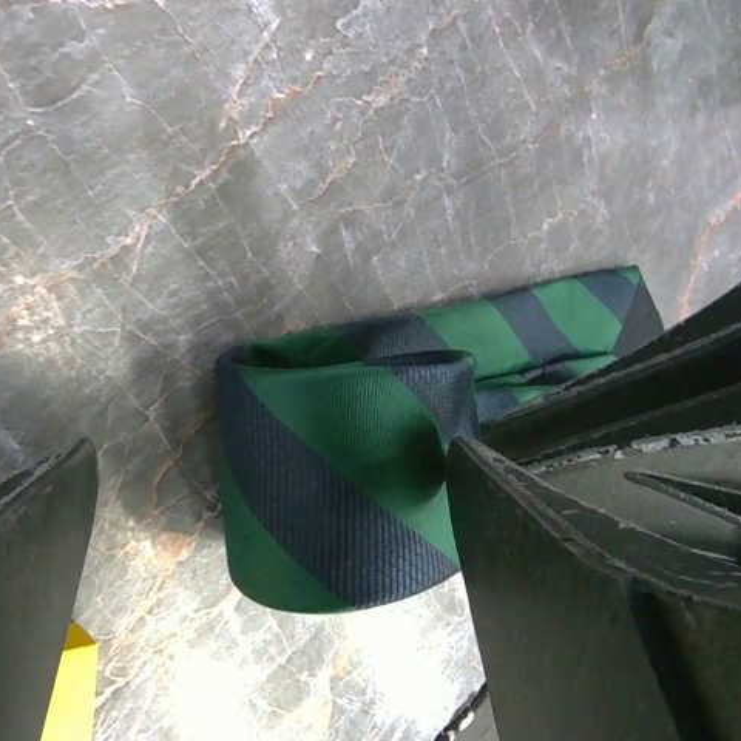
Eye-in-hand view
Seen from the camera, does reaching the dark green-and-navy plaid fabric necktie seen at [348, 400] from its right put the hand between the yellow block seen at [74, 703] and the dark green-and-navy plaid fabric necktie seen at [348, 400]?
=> No.
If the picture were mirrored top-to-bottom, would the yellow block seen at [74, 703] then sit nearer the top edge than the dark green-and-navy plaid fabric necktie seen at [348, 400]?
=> Yes.
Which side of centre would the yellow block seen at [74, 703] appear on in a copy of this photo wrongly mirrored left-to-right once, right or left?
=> Right.
